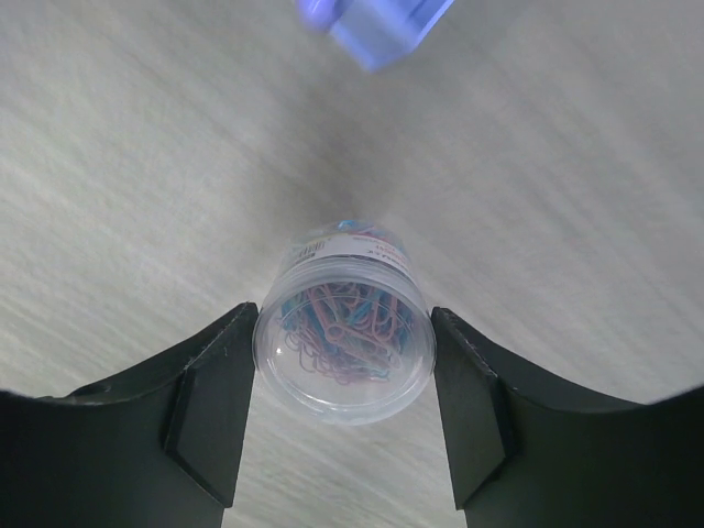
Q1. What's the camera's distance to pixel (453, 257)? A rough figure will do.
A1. approximately 259 millimeters

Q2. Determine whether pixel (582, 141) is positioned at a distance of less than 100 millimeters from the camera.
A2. no

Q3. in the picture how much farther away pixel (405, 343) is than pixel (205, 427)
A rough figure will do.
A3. approximately 49 millimeters

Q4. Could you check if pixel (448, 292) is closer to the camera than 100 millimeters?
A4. no

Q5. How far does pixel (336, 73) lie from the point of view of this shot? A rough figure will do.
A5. approximately 221 millimeters

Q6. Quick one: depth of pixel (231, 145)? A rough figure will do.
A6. approximately 224 millimeters

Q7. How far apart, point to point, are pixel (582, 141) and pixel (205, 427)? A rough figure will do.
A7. approximately 251 millimeters

